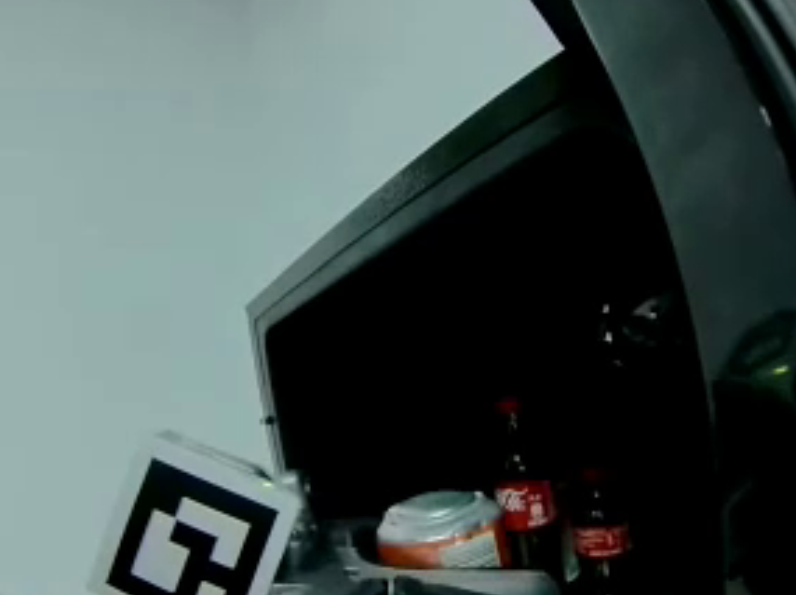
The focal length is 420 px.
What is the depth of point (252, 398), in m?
0.932
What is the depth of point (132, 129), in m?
0.868
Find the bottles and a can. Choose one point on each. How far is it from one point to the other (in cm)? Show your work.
Bottles: at (526, 479), depth ~ 38.4 cm
Can: at (437, 532), depth ~ 18.5 cm
Difference in the image plane ~ 11.1 cm
Depth difference = 38.4 - 18.5 = 19.9 cm
Total distance = sqrt(difference in the image plane**2 + depth difference**2) = sqrt(11.1**2 + 19.9**2) = 22.8 cm
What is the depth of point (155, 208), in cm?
87.6
